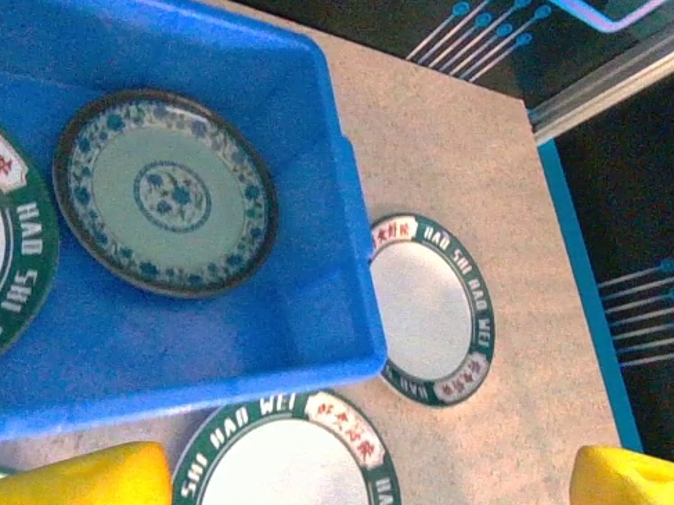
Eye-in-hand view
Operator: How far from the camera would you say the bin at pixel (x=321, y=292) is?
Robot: 14.7 inches.
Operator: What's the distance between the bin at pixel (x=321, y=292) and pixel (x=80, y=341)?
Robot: 6.0 inches.
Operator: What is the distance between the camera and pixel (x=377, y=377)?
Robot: 17.7 inches.
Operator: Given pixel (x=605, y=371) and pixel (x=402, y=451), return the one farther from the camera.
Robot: Pixel (x=605, y=371).
